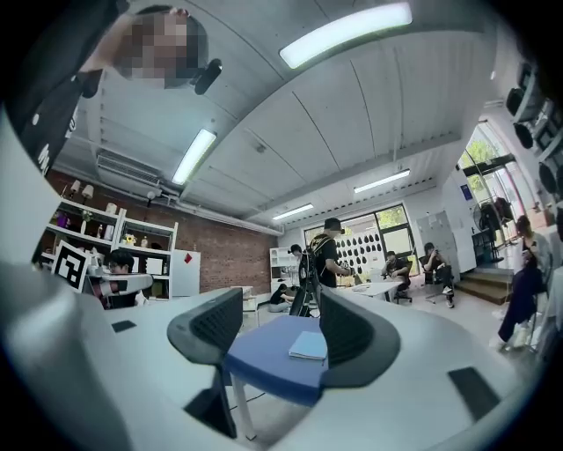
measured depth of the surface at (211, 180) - 2.7 m
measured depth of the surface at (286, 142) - 1.9 m
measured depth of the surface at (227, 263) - 3.7 m
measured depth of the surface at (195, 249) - 3.1 m
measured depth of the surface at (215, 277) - 3.3 m
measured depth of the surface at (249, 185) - 3.0 m
